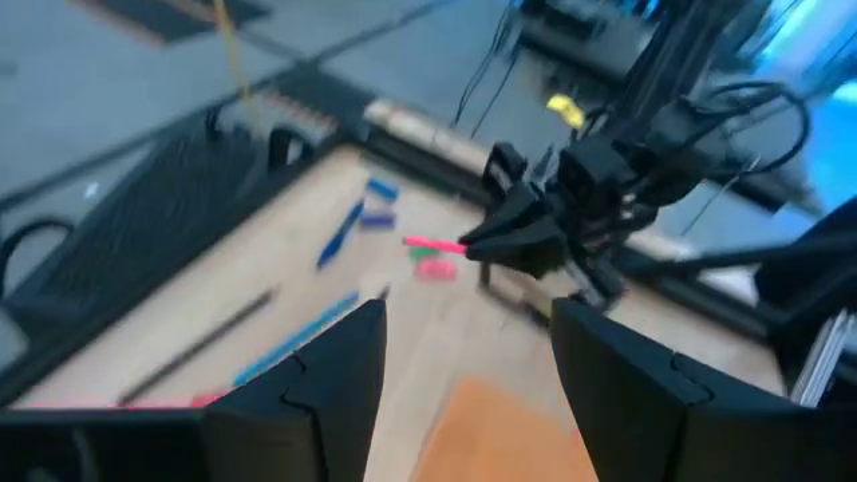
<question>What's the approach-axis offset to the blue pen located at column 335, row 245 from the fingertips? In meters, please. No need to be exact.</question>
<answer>0.40 m.</answer>
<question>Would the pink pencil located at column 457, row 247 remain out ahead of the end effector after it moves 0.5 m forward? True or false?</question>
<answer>false</answer>
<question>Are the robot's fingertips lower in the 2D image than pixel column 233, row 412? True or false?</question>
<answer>False.</answer>
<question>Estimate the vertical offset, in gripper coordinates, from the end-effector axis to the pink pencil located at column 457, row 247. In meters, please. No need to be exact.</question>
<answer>It's 0.07 m down in the gripper's frame.</answer>
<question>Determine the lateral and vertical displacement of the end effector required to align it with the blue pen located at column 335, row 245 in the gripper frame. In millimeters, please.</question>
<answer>It's 129 mm left and 125 mm down in the gripper's frame.</answer>
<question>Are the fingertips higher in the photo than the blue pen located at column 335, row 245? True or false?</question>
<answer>False.</answer>
